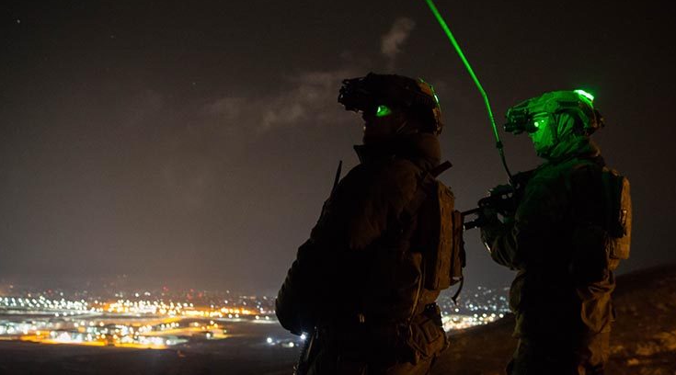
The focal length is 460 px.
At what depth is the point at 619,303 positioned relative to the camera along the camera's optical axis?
1002cm

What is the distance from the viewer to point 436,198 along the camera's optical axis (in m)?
2.85

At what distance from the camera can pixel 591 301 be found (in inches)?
159

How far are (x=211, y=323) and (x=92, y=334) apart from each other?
25.7 meters

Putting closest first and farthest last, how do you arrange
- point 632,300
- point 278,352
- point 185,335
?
point 632,300, point 278,352, point 185,335

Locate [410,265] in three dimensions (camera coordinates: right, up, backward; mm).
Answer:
(414, -442, -2639)

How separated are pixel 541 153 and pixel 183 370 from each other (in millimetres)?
22528

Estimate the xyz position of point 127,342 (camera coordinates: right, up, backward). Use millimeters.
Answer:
(-19962, -14697, -44034)

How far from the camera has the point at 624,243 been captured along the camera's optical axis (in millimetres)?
4093

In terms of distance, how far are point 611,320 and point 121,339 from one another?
51730 millimetres

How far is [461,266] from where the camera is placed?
3.16 meters

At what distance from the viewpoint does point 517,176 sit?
196 inches

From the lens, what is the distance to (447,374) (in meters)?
8.42

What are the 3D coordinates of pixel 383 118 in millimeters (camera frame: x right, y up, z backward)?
(316, 475, -3171)

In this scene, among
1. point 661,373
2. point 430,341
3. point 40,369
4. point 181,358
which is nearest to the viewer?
point 430,341

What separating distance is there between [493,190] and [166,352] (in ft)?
104

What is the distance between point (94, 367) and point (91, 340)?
23575 millimetres

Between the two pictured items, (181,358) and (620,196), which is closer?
(620,196)

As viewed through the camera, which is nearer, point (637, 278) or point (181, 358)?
point (637, 278)

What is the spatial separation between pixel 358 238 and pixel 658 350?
793 cm

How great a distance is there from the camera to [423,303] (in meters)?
2.85

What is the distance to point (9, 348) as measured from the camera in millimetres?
32968

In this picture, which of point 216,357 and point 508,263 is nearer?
point 508,263
